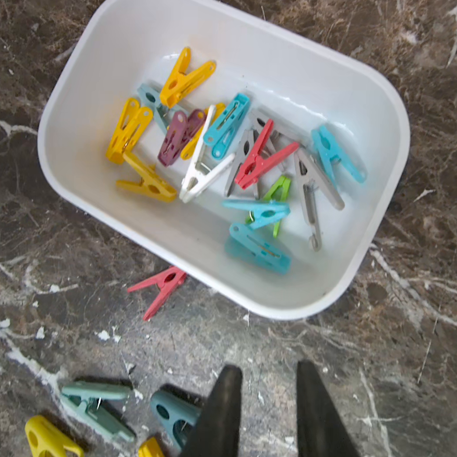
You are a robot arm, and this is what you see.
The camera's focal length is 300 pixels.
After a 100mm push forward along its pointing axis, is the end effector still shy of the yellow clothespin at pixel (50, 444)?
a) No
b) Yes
a

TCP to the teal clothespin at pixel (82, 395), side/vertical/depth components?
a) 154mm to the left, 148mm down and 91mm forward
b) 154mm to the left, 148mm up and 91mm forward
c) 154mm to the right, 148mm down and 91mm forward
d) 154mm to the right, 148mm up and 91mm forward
a

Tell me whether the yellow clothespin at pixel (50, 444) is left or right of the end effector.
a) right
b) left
b

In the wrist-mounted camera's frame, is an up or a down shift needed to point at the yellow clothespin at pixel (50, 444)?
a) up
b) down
b

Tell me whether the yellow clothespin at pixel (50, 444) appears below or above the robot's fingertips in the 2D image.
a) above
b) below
b

